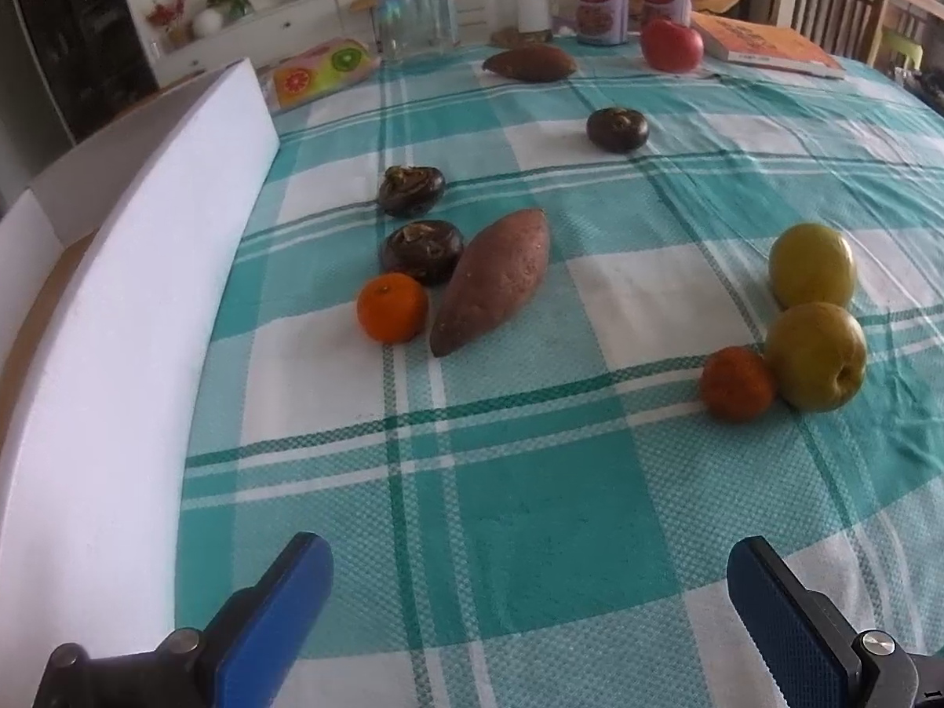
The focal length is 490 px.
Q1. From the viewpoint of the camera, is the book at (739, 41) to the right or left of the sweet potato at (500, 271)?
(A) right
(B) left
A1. (A)

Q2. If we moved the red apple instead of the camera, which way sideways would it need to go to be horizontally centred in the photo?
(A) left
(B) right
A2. (A)

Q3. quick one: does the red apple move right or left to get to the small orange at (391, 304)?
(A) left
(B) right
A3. (A)

